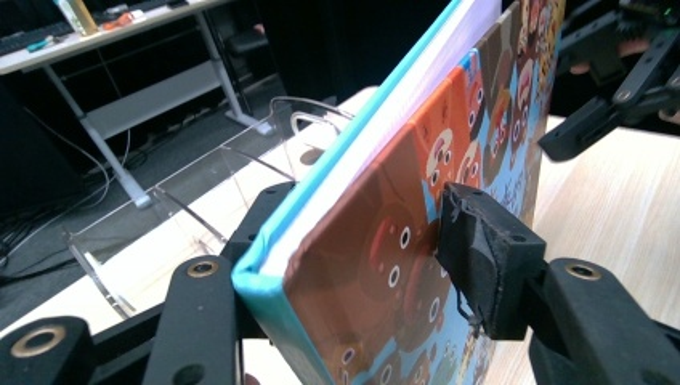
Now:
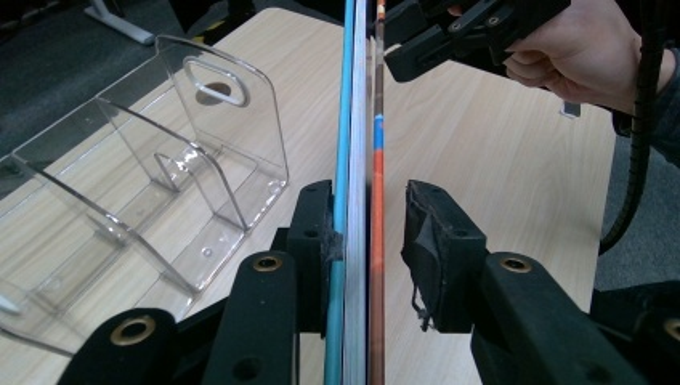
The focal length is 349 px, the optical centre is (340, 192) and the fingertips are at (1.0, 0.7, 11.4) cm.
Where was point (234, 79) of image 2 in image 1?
[332, 126]
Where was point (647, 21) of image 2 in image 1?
out of view
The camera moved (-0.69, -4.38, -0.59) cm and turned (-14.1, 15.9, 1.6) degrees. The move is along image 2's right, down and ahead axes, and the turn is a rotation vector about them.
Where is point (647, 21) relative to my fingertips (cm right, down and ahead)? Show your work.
In image 1: out of view, so can't triangulate
Depth by eye ≈ 21.7 cm
Right of the camera = (x - centre x) * depth / focal length = (647 - 340) * 21.7 / 349 = 19.1 cm
Down from the camera = (y - centre y) * depth / focal length = (21 - 192) * 21.7 / 349 = -10.6 cm
Offset = (right, down, depth) - fingertips = (19.1, -10.6, 21.7) - (1.0, 0.7, 11.4) = (18.1, -11.3, 10.3) cm
Between the fingers? no
